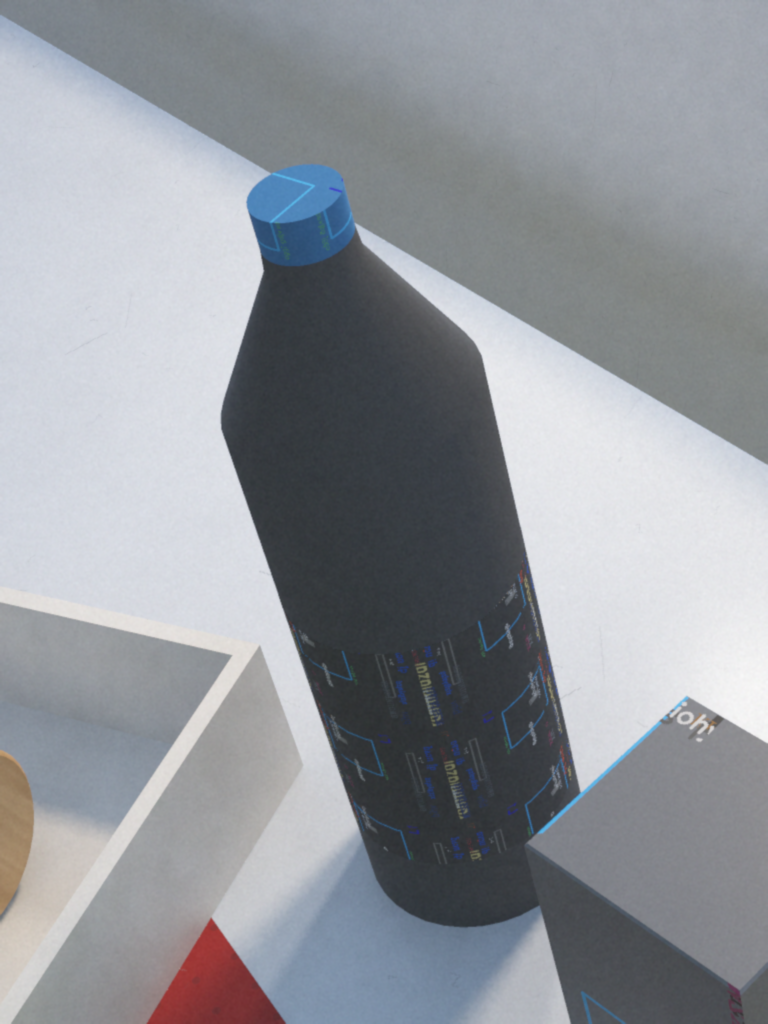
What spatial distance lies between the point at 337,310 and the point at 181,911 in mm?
285

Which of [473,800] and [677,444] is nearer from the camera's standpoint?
[473,800]

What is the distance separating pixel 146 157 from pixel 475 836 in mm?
630

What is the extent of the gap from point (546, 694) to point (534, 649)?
0.025m

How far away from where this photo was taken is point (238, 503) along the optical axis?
1.001m

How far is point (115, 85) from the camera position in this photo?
133.0 centimetres

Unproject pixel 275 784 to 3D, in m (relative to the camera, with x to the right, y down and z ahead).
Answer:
(-0.045, 0.112, 0.849)

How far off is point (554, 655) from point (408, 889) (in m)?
0.143

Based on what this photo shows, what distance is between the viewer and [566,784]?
2.547 feet

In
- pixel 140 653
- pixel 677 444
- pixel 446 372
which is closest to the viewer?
pixel 446 372

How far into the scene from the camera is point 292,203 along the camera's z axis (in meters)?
0.613

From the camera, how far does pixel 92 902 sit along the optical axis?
29.20 inches

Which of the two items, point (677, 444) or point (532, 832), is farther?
point (677, 444)

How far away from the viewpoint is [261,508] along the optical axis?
2.179 ft

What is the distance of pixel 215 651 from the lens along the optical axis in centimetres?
82.1

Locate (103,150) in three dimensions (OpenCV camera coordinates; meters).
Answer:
(-0.173, -0.223, 1.273)

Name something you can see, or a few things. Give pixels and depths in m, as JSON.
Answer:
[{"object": "bottle", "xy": [397, 559], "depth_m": 0.659}]

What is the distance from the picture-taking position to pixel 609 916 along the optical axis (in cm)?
55.5
